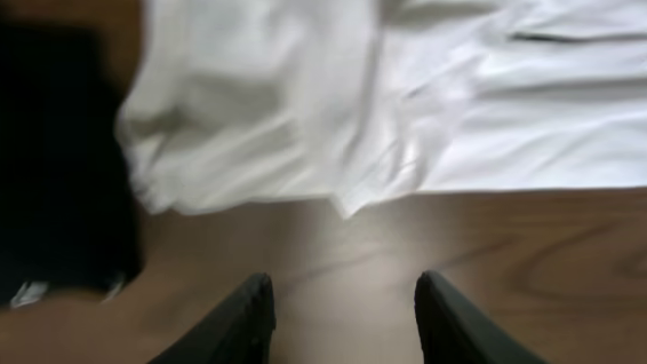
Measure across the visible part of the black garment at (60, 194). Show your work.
Real size ~ 16.2 cm
Edge pixels: (60, 26), (60, 290)
Size in pixels = 290 - 26 = 264 px
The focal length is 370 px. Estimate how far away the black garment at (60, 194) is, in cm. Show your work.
Distance = focal length * real size / size in pixels = 370 * 16.2 / 264 = 22.7 cm
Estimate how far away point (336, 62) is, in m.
0.246
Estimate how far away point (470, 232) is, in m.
0.297
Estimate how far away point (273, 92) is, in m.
0.250
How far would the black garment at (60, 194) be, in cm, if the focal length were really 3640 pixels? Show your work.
Distance = focal length * real size / size in pixels = 3640 * 16.2 / 264 = 223.4 cm
